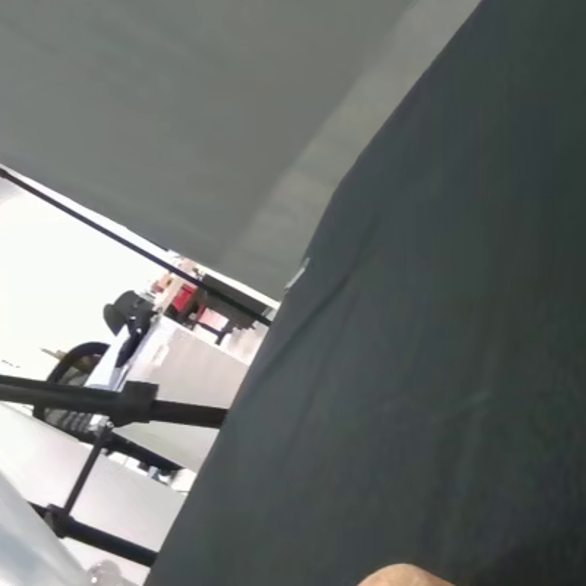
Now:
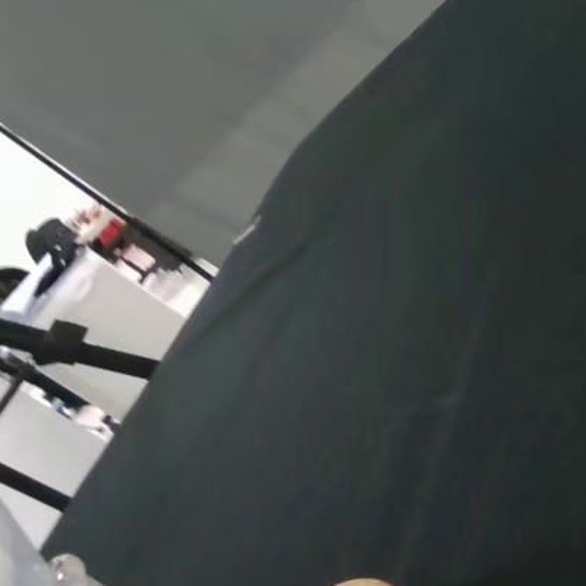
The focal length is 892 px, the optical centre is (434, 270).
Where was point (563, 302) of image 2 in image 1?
[572, 286]
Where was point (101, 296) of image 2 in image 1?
[178, 359]
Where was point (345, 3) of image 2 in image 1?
[371, 44]
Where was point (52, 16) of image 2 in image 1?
[98, 97]
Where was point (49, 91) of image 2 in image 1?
[104, 168]
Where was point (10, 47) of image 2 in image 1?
[63, 131]
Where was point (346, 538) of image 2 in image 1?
[394, 541]
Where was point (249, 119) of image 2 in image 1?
[294, 168]
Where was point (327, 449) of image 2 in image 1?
[374, 461]
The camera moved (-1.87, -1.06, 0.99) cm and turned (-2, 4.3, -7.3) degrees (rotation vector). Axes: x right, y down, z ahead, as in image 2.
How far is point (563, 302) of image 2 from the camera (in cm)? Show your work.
In image 1: (572, 286)
Lens distortion: small
Corrected for the turn = (572, 286) rotated by (2, -4.3, 7.3) degrees = (503, 268)
Parallax in x = 503 - 563 = -60 px
Pixels from centre = 503 - 434 = 69 px
Depth = (focal length * move right - pixels from centre * move ahead) / parallax = (892 * (-1.87) - 69 * 0.99) / (-60) = (-1668.04 - 68.31) / (-60) = -1736.35 / (-60) = 28.9 cm
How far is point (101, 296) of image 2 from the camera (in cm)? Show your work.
In image 1: (178, 359)
Lens distortion: small
Corrected for the turn = (178, 359) rotated by (2, -4.3, 7.3) degrees = (97, 291)
Parallax in y = 291 - 296 = -5 px, too small to triangulate
Depth ≈ 247.0 cm
